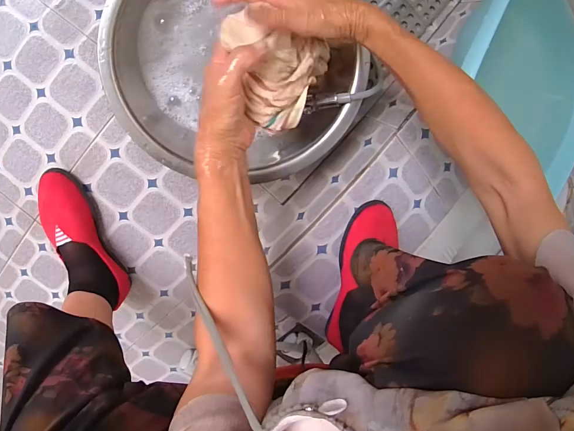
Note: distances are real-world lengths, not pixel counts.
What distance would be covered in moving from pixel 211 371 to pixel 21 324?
0.191 meters

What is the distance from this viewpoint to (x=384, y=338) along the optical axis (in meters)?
0.241

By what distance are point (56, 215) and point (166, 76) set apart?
260 millimetres

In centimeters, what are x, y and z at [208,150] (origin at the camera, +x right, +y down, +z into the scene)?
(-7.1, -6.0, 32.6)

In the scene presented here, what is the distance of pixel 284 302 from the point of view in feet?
1.801

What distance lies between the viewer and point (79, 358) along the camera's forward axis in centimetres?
27.1

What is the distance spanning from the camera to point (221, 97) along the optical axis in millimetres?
301

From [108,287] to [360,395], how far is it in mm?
417

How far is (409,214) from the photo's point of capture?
539mm

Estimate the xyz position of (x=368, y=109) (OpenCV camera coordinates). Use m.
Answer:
(0.140, -0.166, 0.566)

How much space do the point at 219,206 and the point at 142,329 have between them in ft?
1.411

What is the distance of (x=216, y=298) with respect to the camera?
1.066 ft

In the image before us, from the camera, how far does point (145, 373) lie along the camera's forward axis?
67.9cm

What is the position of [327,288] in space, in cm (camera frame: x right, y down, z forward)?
(6.6, 11.1, 55.3)

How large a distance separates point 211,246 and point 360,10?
0.267 m

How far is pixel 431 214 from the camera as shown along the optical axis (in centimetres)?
55.9

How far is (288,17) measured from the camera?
0.297 metres

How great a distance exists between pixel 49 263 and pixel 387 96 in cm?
63.7
